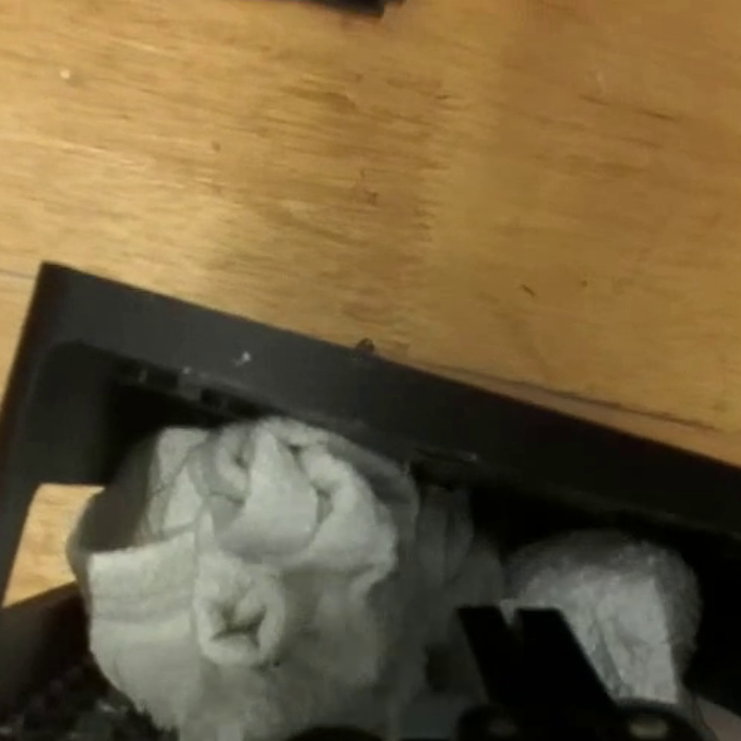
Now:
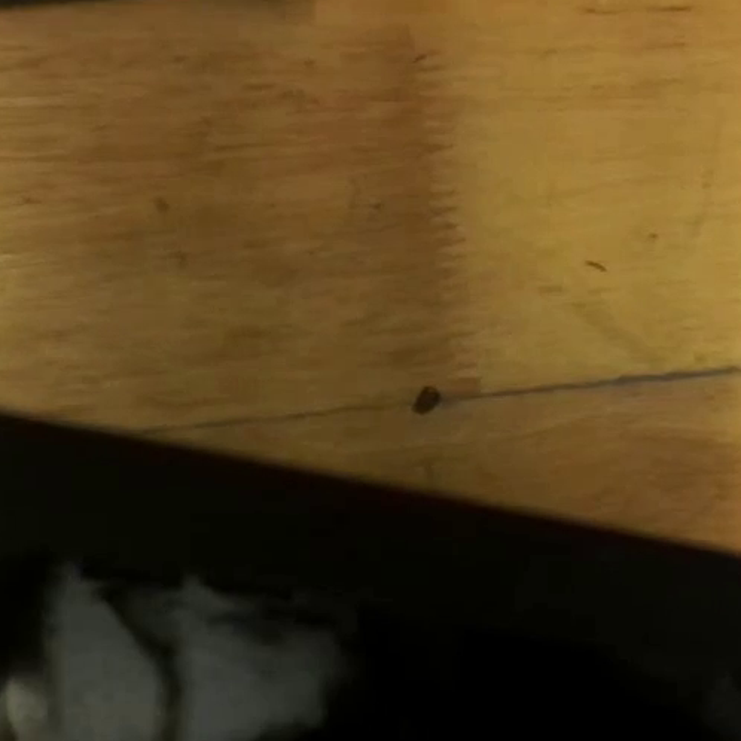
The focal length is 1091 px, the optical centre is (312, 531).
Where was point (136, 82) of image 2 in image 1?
[227, 56]
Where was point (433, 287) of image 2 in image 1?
[396, 267]
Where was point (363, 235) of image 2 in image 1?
[356, 213]
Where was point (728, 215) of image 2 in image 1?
[651, 285]
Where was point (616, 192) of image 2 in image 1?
[564, 241]
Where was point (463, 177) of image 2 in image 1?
[446, 194]
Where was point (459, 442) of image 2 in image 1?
hidden
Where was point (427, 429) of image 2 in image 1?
hidden
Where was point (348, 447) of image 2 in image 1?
hidden
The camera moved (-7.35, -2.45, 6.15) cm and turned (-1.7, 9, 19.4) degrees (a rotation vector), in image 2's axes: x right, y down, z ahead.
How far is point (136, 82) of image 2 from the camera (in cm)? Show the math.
Same point in image 1: (227, 56)
Lens distortion: small
With the camera's turn undone = (227, 56) rotated by (1.7, -9, -19.4) degrees = (-117, 87)
Parallax in x = -117 - 136 = -253 px
Pixels from centre = -117 - 312 = -429 px
Depth = (focal length · move right - pixels from centre · move ahead) / parallax = (1091 · (-7.35) - (-429) · 6.15) / (-253) = (-8018.85 - (-2638.35)) / (-253) = -5380.5 / (-253) = 21.3 cm
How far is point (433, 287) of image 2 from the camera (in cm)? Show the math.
Same point in image 1: (396, 267)
Lens distortion: small
With the camera's turn undone = (396, 267) rotated by (1.7, -9, -19.4) degrees = (128, 247)
Parallax in x = 128 - 433 = -305 px
Pixels from centre = 128 - 312 = -184 px
Depth = (focal length · move right - pixels from centre · move ahead) / parallax = (1091 · (-7.35) - (-184) · 6.15) / (-305) = (-8018.85 - (-1131.6)) / (-305) = -6887.25 / (-305) = 22.6 cm
